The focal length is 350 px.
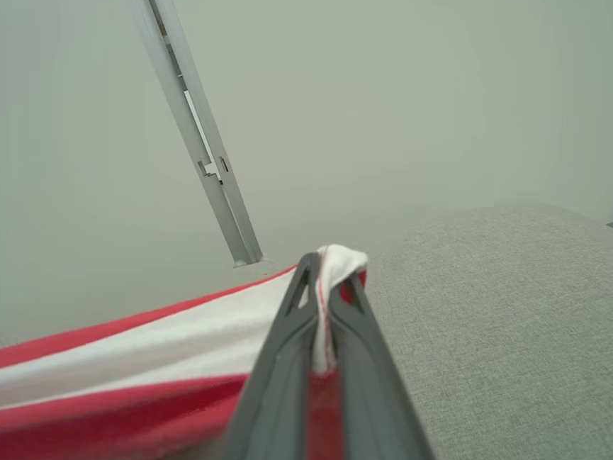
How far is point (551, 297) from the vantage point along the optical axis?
0.31 metres

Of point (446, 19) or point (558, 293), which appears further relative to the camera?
point (446, 19)

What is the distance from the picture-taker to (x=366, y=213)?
85.4cm

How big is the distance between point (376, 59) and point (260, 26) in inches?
9.71

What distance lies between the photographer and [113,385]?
10.7 cm

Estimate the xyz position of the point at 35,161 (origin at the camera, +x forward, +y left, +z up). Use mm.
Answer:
(794, 619, 156)

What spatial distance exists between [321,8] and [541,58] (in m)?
0.48

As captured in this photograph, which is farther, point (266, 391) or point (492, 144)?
point (492, 144)

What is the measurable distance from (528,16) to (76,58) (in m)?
0.94

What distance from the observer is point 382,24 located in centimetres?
70.6

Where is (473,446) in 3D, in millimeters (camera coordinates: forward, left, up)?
(218, -107, -139)

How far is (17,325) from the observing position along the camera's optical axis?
956 millimetres

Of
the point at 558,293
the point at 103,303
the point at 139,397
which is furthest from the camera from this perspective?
the point at 103,303

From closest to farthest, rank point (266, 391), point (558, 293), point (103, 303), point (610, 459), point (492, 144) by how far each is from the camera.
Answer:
point (266, 391) → point (610, 459) → point (558, 293) → point (492, 144) → point (103, 303)

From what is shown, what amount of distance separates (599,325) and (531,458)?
5.40 inches

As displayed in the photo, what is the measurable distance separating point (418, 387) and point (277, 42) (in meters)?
0.69

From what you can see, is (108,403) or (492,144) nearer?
(108,403)

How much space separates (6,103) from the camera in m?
0.75

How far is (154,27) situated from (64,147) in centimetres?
33.7

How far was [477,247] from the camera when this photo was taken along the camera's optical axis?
424mm

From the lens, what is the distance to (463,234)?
461 millimetres

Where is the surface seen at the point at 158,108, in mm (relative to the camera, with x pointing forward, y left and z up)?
(765, 322, 266)

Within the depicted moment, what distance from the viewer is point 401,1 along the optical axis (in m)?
0.69
